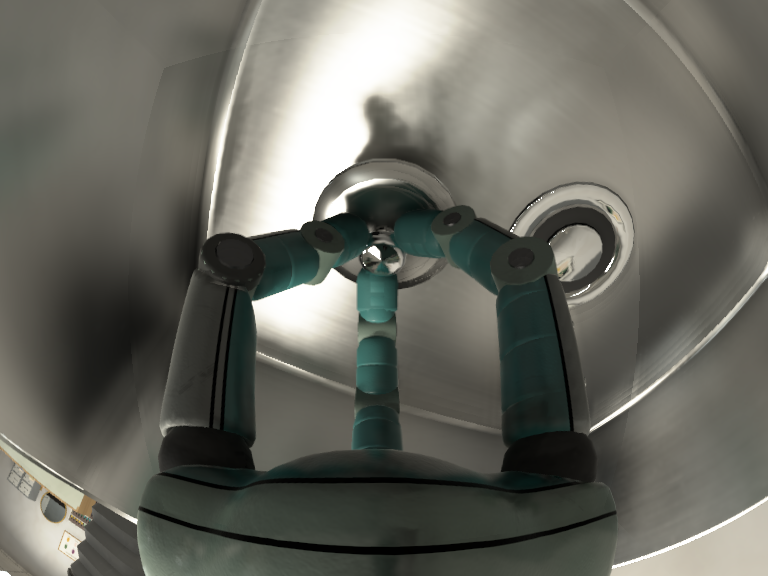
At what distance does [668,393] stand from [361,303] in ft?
1.08

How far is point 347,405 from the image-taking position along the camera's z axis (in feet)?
0.89

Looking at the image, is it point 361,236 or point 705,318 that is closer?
point 361,236

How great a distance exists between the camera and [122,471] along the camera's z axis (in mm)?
144

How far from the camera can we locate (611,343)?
0.715 feet

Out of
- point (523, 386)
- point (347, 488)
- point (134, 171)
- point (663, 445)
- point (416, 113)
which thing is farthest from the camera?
point (663, 445)

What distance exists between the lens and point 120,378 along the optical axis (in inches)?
5.75

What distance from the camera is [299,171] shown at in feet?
0.53

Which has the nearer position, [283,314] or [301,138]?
[301,138]

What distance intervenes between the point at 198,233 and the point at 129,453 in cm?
16.1

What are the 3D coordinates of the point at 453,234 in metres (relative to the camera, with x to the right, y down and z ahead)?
(0.022, -0.017, 0.101)

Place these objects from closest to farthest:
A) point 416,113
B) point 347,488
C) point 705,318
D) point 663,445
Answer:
point 347,488 → point 416,113 → point 705,318 → point 663,445

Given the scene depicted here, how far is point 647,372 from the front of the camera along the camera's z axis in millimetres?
239

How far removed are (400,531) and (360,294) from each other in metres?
0.12

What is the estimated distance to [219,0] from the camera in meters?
0.09

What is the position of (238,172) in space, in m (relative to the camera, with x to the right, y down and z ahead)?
(-0.082, -0.065, 0.164)

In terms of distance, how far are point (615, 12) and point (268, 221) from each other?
0.22 meters

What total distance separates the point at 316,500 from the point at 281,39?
0.17 meters

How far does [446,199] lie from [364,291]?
0.05 m

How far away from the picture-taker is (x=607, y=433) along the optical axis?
0.28 m

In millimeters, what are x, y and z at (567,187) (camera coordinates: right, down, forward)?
(97, -53, 148)

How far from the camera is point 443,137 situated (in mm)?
144

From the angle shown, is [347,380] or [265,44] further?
[347,380]
